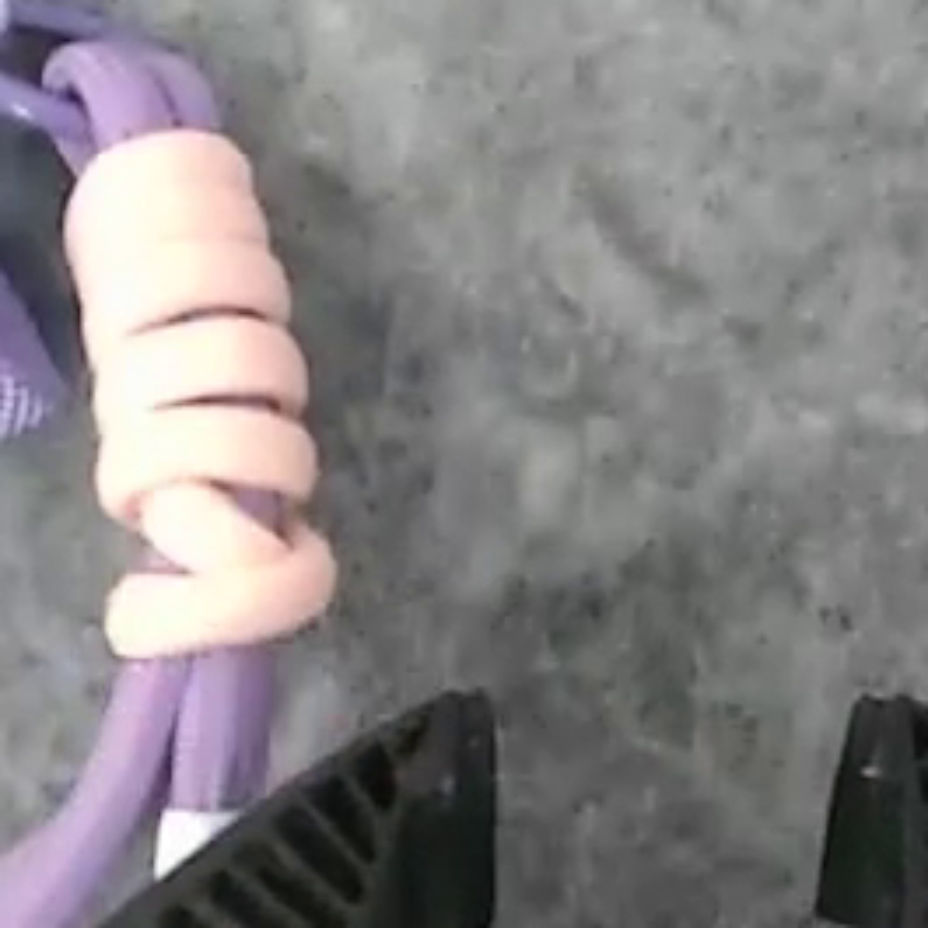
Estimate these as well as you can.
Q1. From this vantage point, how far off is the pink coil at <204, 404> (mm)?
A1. about 119 mm

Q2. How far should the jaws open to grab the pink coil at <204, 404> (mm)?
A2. about 16 mm

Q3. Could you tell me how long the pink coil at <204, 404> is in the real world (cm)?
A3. about 4.0 cm

